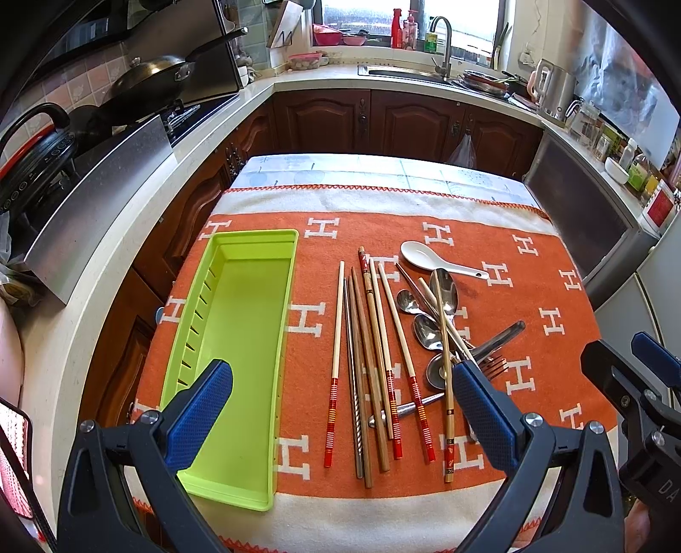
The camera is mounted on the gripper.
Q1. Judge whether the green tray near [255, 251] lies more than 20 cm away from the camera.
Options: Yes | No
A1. Yes

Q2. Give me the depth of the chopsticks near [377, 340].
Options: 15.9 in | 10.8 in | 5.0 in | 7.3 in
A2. 10.8 in

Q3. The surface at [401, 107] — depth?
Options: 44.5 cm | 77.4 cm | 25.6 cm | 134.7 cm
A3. 77.4 cm

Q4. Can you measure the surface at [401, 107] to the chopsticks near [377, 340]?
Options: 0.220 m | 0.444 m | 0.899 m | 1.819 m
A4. 0.899 m

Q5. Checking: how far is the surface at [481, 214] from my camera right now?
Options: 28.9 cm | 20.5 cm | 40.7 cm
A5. 40.7 cm

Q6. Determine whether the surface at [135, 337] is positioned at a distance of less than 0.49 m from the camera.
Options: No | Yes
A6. Yes

